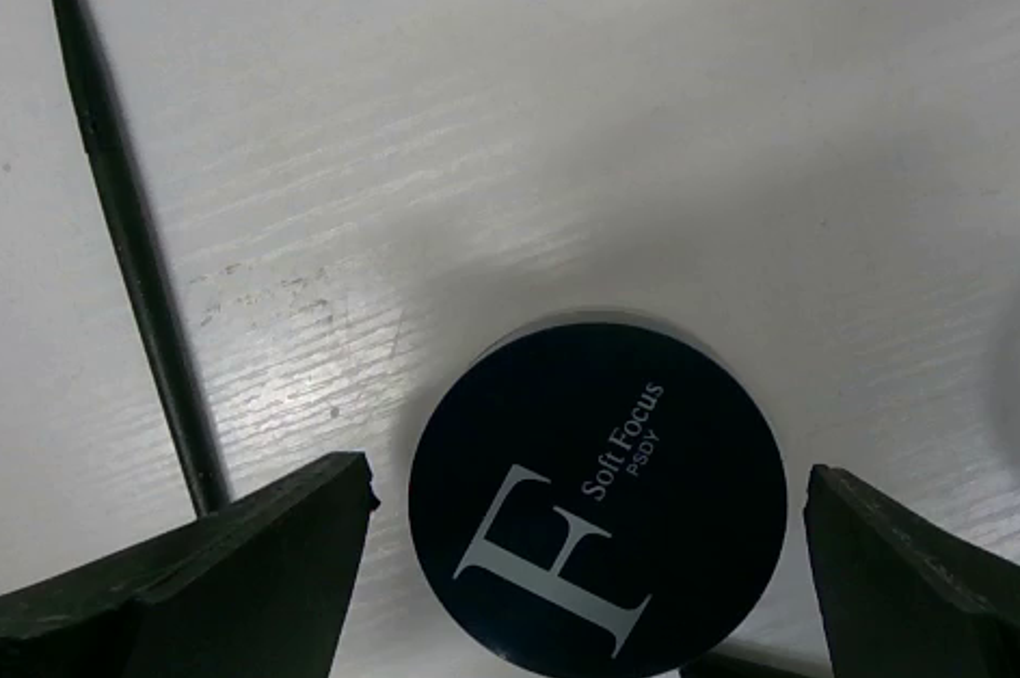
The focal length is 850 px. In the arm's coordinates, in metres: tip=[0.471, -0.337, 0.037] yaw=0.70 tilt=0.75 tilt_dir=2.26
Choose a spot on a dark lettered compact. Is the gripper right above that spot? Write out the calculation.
Dark lettered compact: at (599, 497)
Going straight down, the gripper lands at: (581, 480)
Error right in the image ≈ 0.003 m
Error up in the image ≈ -0.001 m
Image right, in the arm's axes = (cos(yaw), sin(yaw)) = (cos(0.70), sin(0.70)) = (0.765, 0.644)
Image up, in the arm's axes = (-sin(yaw), cos(yaw)) = (-0.644, 0.765)
Move = error right × image right + error up × image up = 0.003 × (0.765, 0.644) + (-0.001) × (-0.644, 0.765) = (0.003, 0.001) m
Target = tip + move = (0.471, -0.337) + (0.003, 0.001) = (0.474, -0.336) m
Distance to move = √(0.003² + 0.001²) = 0.003 m
Lined up (within 0.02 m)? 0.003 < 0.02, so yes
